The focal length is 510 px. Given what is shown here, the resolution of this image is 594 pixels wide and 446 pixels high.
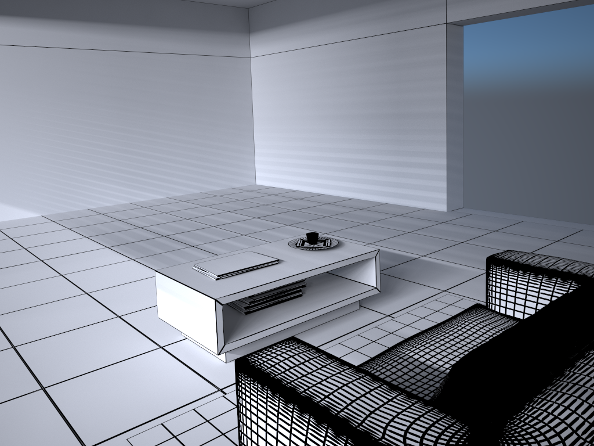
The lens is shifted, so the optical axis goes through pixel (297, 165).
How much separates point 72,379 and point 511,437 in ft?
7.03

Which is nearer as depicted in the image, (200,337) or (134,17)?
(200,337)

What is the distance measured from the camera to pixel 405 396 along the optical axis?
4.19 ft

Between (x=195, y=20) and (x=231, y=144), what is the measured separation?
6.93ft

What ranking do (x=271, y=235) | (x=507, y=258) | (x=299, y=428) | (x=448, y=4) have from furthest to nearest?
(x=448, y=4) > (x=271, y=235) > (x=507, y=258) > (x=299, y=428)

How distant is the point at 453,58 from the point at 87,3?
4.95 m

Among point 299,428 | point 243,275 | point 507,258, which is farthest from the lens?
point 243,275

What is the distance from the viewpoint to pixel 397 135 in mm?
6623

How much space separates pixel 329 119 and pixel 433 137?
181cm

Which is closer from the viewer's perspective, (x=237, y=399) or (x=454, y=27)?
(x=237, y=399)

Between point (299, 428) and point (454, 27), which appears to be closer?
point (299, 428)

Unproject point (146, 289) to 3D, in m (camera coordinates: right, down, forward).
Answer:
(-1.11, 0.91, 3.77)

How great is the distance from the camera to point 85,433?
2.07m

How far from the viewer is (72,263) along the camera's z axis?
4500mm

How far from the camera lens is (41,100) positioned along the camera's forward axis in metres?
6.75

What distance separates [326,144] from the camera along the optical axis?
765 centimetres

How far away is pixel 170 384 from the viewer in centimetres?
242

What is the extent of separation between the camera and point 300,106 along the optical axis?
8.01m

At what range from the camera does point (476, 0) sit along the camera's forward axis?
18.4 ft

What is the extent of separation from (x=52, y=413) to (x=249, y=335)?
0.92 meters

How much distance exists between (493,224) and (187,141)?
4.83 metres

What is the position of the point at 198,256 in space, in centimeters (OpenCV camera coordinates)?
(-88, 81, 460)

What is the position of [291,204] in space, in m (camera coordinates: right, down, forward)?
(-0.08, 0.52, 7.05)
